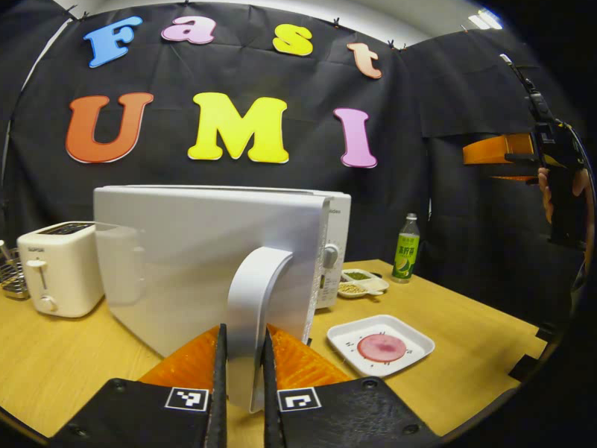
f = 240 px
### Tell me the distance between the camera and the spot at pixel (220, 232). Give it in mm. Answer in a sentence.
Seen from the camera, the spot at pixel (220, 232) lies at a depth of 141 millimetres.

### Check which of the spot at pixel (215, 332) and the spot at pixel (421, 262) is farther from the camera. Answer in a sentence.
For the spot at pixel (215, 332) versus the spot at pixel (421, 262), the deeper object is the spot at pixel (421, 262).

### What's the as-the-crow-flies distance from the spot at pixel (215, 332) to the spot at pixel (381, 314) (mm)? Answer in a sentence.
The straight-line distance between the spot at pixel (215, 332) and the spot at pixel (381, 314) is 366 millimetres.

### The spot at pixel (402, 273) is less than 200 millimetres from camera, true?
no

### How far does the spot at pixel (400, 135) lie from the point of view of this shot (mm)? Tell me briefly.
The spot at pixel (400, 135) sits 953 millimetres from the camera.

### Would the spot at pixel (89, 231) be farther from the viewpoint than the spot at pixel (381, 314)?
no

